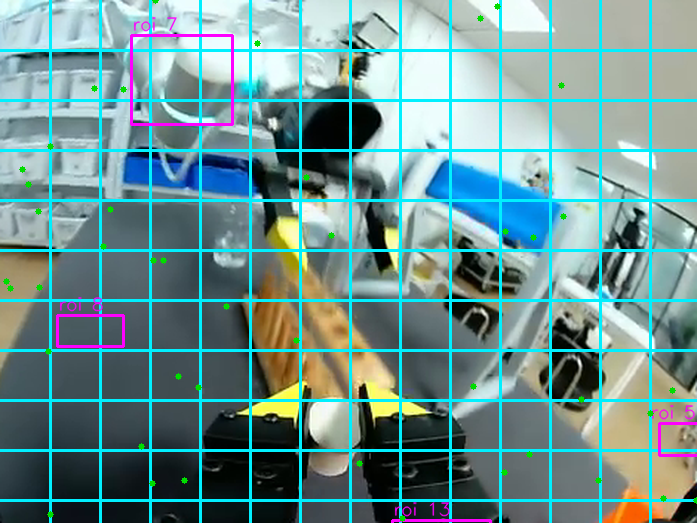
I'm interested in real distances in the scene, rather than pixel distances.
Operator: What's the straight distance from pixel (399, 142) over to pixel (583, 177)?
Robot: approx. 4.45 m
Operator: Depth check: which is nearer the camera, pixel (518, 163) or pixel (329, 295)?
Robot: pixel (329, 295)
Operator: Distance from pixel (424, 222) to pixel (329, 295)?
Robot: approx. 3.16 m
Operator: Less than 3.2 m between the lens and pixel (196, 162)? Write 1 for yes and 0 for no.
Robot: 1
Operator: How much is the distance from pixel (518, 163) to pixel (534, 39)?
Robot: approx. 2.05 m
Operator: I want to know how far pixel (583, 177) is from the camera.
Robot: approx. 4.62 m
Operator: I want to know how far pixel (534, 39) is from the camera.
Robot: approx. 1.95 m
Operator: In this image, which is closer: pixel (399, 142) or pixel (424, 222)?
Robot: pixel (399, 142)
